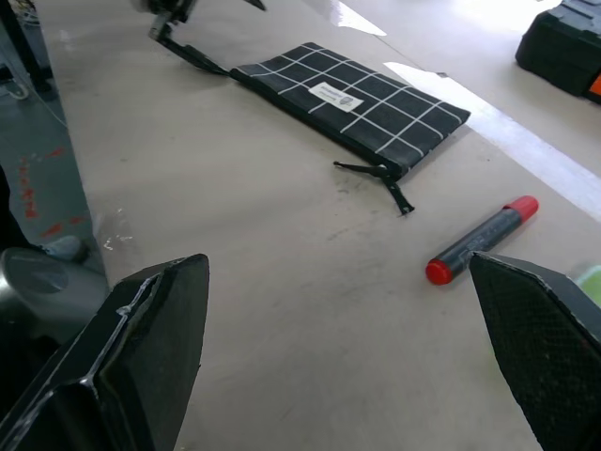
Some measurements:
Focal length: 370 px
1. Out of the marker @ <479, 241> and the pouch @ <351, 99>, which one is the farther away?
the pouch
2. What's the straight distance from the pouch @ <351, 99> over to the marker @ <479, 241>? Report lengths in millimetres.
roughly 180 mm
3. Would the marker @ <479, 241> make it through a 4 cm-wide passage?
yes
